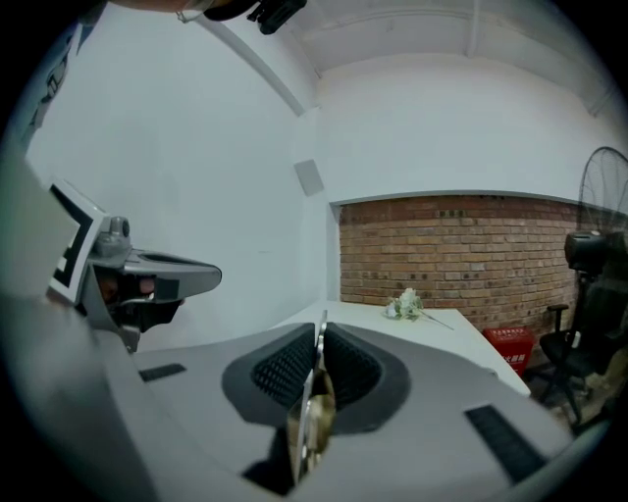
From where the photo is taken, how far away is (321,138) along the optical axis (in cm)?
90.9

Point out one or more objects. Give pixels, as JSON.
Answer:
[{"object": "utensil", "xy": [311, 411]}]

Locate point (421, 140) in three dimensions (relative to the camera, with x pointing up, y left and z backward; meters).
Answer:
(0.719, -0.680, -0.713)

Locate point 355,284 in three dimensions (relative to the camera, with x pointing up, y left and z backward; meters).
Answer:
(-0.246, -0.280, -1.039)

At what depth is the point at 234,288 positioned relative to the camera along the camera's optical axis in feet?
1.727

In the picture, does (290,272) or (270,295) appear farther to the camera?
(290,272)

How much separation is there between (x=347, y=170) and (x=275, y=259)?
75.9 cm

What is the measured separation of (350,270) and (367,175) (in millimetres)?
661

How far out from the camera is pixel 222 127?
0.449 metres

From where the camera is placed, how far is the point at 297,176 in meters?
0.936

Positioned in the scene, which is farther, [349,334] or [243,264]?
[243,264]

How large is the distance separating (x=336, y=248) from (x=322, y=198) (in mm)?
369

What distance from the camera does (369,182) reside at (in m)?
0.873

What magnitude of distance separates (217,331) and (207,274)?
469 mm

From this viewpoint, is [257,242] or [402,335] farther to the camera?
[257,242]

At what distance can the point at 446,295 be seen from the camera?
2.479 feet

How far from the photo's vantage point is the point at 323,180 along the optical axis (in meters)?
0.935

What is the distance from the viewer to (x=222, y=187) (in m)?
0.487
